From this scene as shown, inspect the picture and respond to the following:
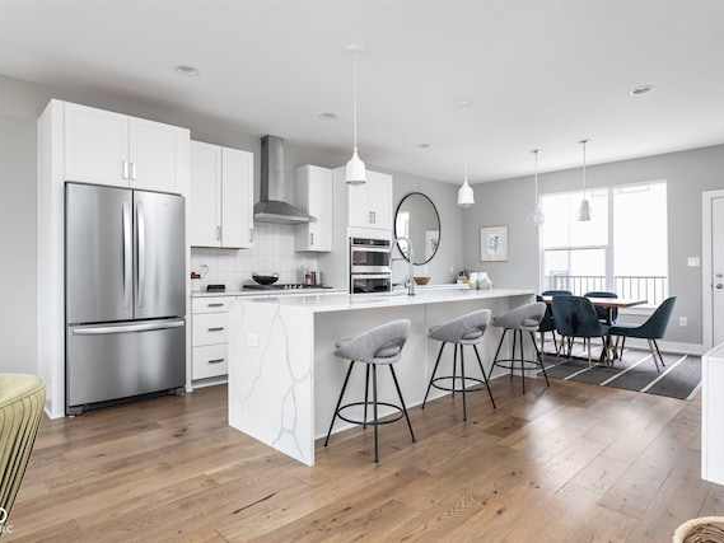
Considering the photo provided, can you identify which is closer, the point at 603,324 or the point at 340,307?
the point at 340,307

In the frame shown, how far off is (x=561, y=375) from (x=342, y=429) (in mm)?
2707

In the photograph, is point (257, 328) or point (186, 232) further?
point (186, 232)

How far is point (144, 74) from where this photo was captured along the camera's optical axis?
11.4ft

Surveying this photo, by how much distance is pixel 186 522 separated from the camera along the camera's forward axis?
1.93 metres

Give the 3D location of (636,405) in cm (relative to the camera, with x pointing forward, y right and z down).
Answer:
(363, 220, 107)

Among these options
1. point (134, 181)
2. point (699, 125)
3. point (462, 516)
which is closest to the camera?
point (462, 516)

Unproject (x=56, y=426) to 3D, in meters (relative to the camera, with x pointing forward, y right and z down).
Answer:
(3.12, -2.11, 1.07)

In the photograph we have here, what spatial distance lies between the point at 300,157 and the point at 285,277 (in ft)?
5.02

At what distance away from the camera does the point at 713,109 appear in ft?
14.2

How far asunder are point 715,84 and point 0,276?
592 centimetres

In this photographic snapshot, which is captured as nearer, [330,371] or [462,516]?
[462,516]

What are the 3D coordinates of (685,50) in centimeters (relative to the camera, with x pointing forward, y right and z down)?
(317, 226, -155)

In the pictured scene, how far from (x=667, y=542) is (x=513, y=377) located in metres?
2.80

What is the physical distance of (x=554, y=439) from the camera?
9.41 ft

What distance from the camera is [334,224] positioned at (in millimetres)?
5582

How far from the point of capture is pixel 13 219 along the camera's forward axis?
3515 millimetres

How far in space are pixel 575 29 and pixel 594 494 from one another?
8.97 ft

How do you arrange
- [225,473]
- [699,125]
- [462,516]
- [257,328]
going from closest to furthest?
1. [462,516]
2. [225,473]
3. [257,328]
4. [699,125]

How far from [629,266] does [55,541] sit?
23.9 feet

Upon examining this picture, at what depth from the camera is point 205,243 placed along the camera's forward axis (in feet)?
14.5

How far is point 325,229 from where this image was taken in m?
5.55

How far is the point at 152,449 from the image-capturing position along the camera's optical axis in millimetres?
2719
